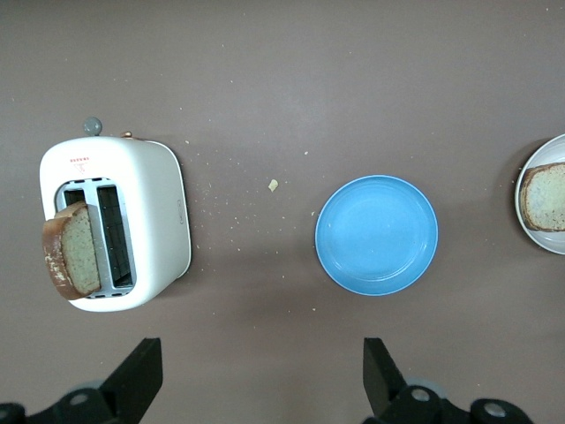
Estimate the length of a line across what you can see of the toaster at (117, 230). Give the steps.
Actual span ≈ 21.6 cm
Opposite edges: (104, 136), (129, 308)
Span in the image = √((129 - 104)² + (308 - 136)²) = 174 px
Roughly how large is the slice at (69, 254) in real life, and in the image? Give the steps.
Actual span ≈ 10.2 cm
Opposite edges: (62, 210), (77, 298)
Span in the image = √((77 - 62)² + (298 - 210)²) = 89 px
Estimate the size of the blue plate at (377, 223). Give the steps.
Actual span ≈ 19.7 cm
Opposite edges: (315, 235), (437, 235)
Span in the image = 437 - 315 = 122 px
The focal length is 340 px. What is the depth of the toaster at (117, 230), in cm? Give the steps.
Depth = focal length · actual span / span in the image = 340 · 21.6 / 174 = 42.2 cm
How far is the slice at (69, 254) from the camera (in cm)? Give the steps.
Depth = focal length · actual span / span in the image = 340 · 10.2 / 89 = 39.0 cm
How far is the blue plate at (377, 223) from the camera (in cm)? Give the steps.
Depth = focal length · actual span / span in the image = 340 · 19.7 / 122 = 54.9 cm
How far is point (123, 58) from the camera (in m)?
0.545
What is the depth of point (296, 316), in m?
0.597
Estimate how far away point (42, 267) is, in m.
0.595
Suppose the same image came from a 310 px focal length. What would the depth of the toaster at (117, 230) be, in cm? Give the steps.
Depth = focal length · actual span / span in the image = 310 · 21.6 / 174 = 38.5 cm
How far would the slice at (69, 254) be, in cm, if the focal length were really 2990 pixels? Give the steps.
Depth = focal length · actual span / span in the image = 2990 · 10.2 / 89 = 342.7 cm
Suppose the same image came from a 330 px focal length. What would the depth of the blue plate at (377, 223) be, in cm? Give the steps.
Depth = focal length · actual span / span in the image = 330 · 19.7 / 122 = 53.3 cm
